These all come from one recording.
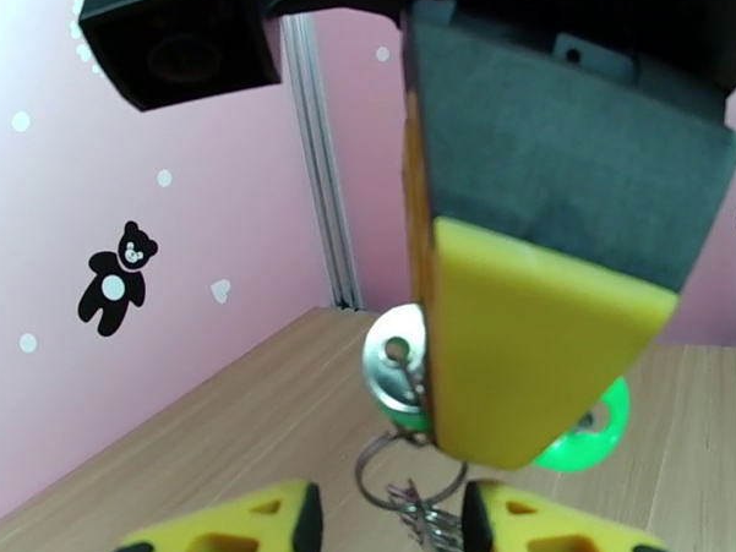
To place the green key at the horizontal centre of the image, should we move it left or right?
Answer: Left.
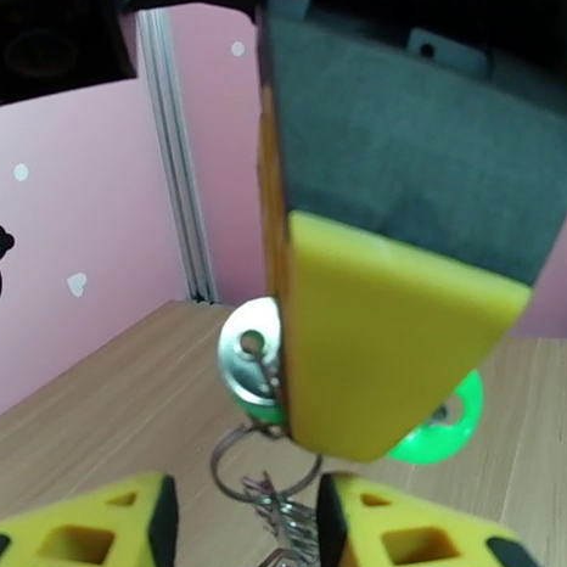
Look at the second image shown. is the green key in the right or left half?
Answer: Right.
